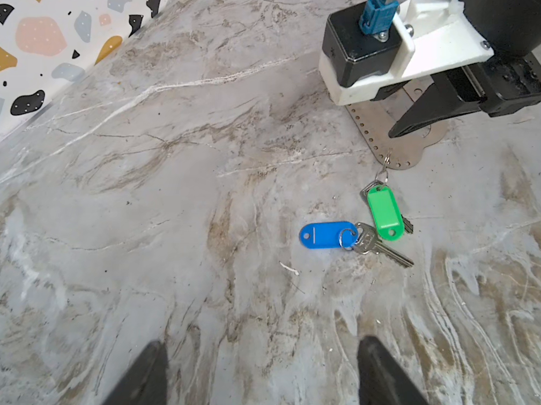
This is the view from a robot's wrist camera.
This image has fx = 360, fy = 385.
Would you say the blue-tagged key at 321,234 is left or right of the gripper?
right

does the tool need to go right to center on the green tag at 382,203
yep

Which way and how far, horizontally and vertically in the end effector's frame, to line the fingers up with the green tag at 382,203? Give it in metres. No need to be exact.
0.11 metres right, then 0.09 metres down

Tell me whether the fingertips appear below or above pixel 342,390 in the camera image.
above

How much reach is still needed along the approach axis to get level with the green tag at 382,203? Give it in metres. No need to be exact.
0.20 metres

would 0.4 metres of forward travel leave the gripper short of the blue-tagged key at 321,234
nope

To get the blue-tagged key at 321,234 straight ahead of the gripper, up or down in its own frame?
down

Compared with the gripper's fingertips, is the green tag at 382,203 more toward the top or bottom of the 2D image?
top

